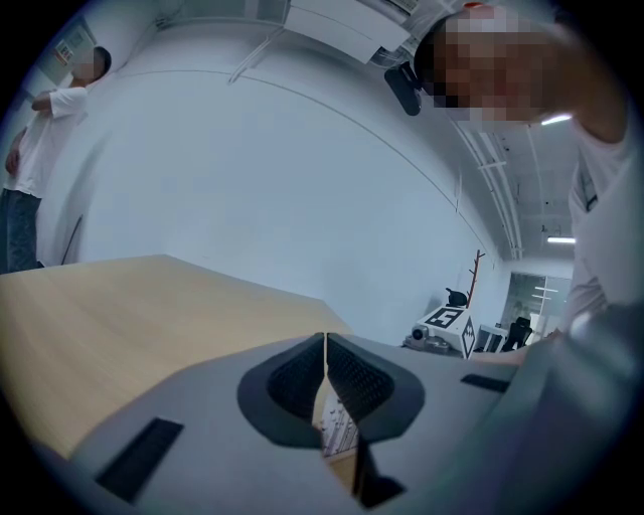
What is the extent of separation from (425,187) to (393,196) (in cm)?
48.5

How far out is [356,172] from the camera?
96.9 cm

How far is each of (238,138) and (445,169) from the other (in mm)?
2090

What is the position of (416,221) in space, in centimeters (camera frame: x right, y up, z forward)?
(82.3, 31.7, 119.9)

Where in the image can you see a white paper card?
(337, 436)

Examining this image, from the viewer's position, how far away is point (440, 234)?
134.7 centimetres

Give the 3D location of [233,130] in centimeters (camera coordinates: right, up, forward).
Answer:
(-53.8, 77.5, 68.0)

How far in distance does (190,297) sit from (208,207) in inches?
21.76

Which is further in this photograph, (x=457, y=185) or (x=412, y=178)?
(x=457, y=185)

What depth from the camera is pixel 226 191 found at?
71.8cm

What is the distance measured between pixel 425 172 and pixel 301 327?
170.8 centimetres

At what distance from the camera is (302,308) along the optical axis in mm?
668

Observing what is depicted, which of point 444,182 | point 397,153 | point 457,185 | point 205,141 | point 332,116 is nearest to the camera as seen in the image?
point 205,141

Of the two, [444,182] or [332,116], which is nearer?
[332,116]

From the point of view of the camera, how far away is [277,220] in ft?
2.71

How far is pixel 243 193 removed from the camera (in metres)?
0.75

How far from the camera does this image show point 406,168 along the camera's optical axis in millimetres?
1129

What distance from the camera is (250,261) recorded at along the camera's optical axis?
2.605ft
